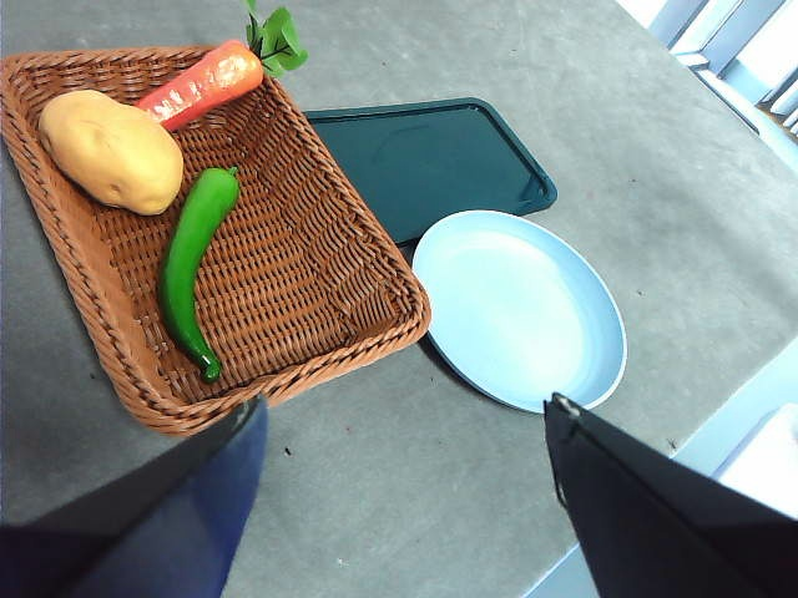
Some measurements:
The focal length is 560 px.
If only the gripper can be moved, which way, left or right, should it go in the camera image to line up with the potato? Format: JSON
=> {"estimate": "left"}
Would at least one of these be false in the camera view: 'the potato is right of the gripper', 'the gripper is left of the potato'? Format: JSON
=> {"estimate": "yes"}
